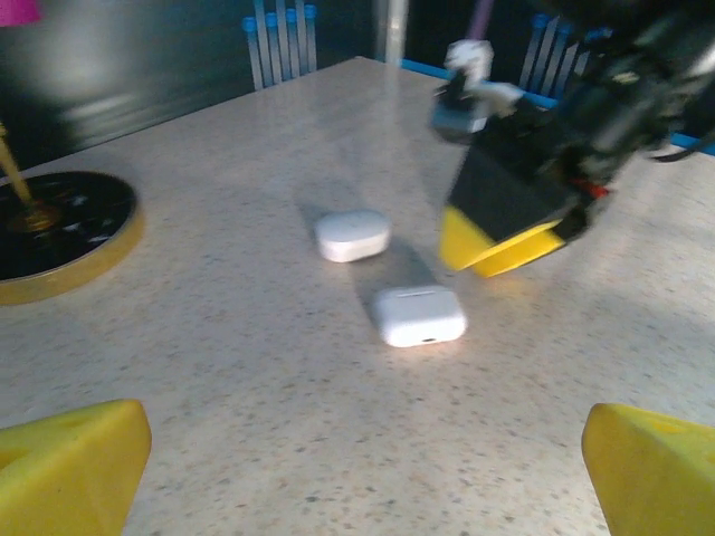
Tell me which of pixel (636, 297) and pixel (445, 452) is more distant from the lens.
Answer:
pixel (636, 297)
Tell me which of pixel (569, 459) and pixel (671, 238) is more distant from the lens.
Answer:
pixel (671, 238)
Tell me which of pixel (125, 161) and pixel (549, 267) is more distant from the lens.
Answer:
pixel (125, 161)
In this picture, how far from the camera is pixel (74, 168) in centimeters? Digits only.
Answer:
44.7
